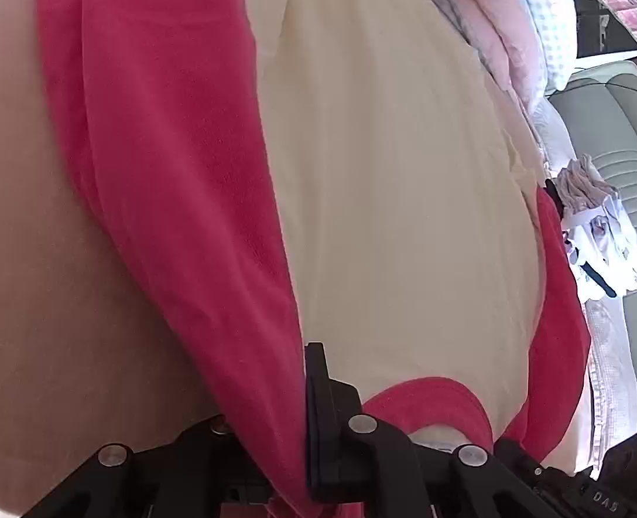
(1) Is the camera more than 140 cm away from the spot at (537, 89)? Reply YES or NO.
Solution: NO.
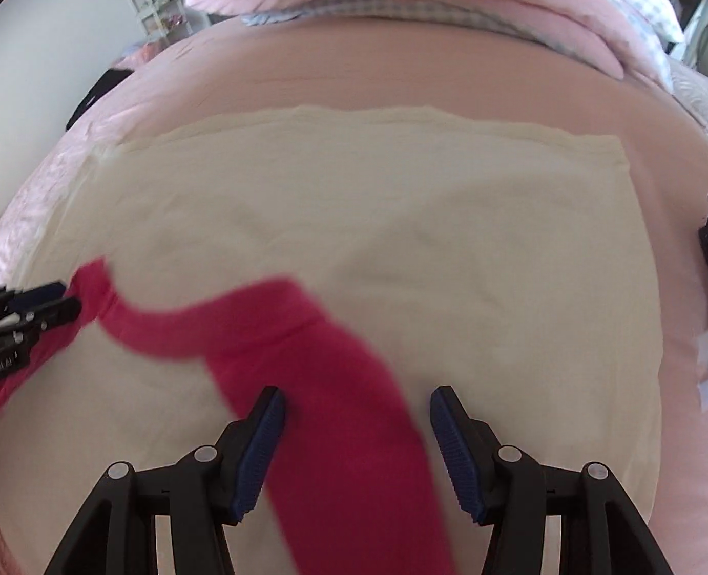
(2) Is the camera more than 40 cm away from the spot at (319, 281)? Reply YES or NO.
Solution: NO.
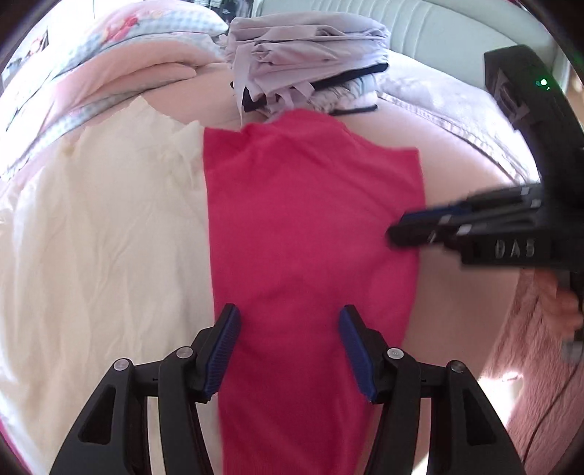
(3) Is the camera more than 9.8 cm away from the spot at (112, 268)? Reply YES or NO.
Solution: YES.
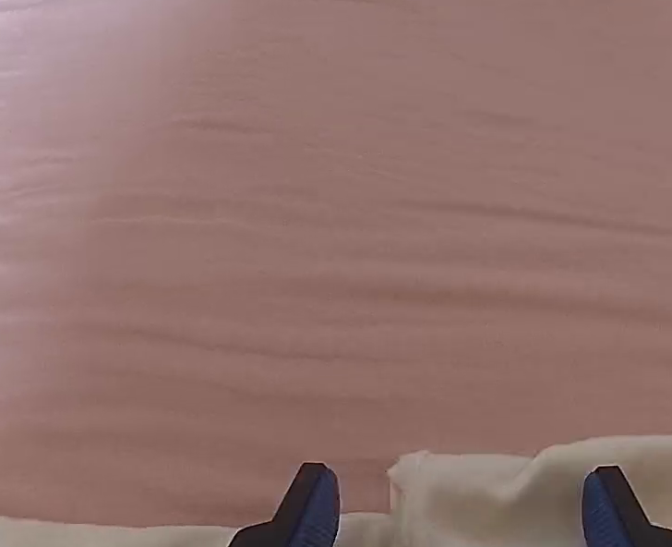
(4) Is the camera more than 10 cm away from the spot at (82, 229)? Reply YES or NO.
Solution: YES.
